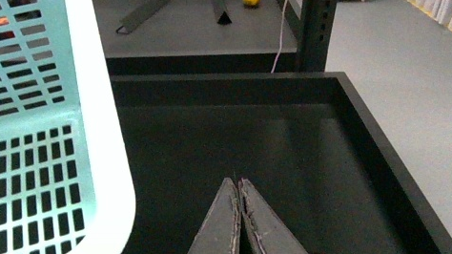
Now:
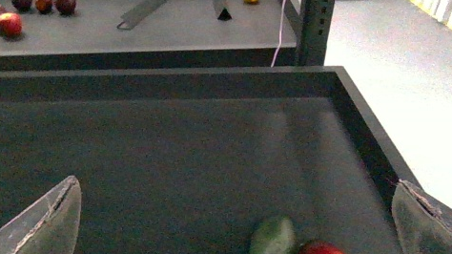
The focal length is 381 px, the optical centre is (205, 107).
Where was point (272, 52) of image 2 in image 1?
[272, 58]
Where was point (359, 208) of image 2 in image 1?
[361, 218]
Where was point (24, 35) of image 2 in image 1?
hidden
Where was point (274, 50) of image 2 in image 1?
[274, 55]
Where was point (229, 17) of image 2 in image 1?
[229, 21]
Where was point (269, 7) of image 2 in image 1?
[269, 10]
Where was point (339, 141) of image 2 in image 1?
[340, 149]
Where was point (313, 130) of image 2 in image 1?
[314, 137]
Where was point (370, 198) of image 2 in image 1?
[373, 207]
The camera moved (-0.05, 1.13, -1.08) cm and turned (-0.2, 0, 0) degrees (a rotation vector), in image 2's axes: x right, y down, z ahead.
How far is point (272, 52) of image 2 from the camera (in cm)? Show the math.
Match in image 1: (272, 58)
Lens distortion: small
Corrected for the turn = (272, 58) rotated by (0.2, 0, 0) degrees = (272, 57)
Parallax in y = 57 - 52 = 5 px, too small to triangulate
Estimated depth ≈ 95.1 cm
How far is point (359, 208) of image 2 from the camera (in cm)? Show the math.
Match in image 1: (361, 218)
Lens distortion: small
Corrected for the turn = (361, 218) rotated by (0.2, 0, 0) degrees = (361, 217)
Parallax in y = 217 - 208 = 9 px, too small to triangulate
Estimated depth ≈ 60.6 cm
